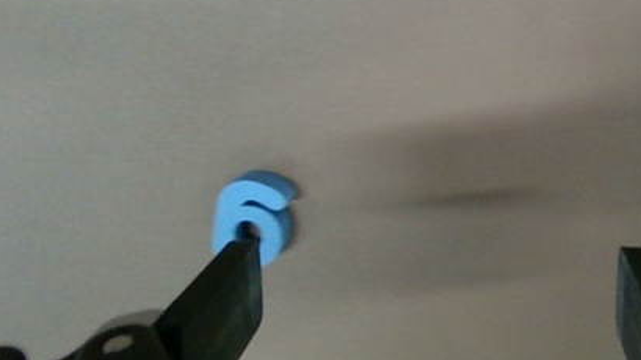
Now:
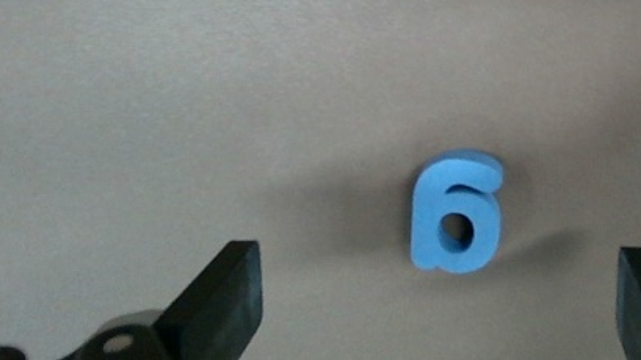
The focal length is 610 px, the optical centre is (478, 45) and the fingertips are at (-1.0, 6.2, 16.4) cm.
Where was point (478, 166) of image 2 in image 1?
[269, 190]
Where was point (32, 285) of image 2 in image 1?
out of view
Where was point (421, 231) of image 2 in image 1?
[221, 230]
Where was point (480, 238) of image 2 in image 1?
[265, 242]
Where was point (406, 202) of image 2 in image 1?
[217, 204]
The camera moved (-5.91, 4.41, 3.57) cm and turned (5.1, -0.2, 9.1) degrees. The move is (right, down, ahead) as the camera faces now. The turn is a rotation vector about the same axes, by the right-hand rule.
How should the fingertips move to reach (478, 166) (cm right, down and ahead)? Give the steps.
Match in image 1: (269, 190)
Lens distortion: small
Without the rotation = (269, 190) rotated by (-5.1, 0.2, -9.1) degrees = (296, 281)
Shift in x = 296 - 478 = -182 px
Pixels from centre = 296 - 478 = -182 px
Depth = (focal length · move right - pixels from centre · move ahead) / shift = (610 · (-5.91) - (-182) · 3.57) / (-182) = (-3605.1 - (-649.74)) / (-182) = -2955.36 / (-182) = 16.2 cm
Right of the camera = (x - centre x) · depth / focal length = (478 - 478) · 16.2 / 610 = 0.0 cm
Down from the camera = (y - centre y) · depth / focal length = (166 - 45) · 16.2 / 610 = 3.2 cm
Offset = (right, down, depth) - fingertips = (0.0, 3.2, 16.2) - (-1.0, 6.2, 16.4) = (1.0, -3.0, -0.2) cm
Between the fingers? no
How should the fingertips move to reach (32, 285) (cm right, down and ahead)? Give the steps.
Match in image 1: out of view, so can't triangulate
Depth by eye ≈ 18.3 cm
Right of the camera ≈ -13.6 cm
Down from the camera ≈ 7.3 cm
Offset = (right, down, depth) - fingertips = (-13.6, 7.3, 18.3) - (-1.0, 6.2, 16.4) = (-12.6, 1.1, 1.9) cm
Between the fingers? no
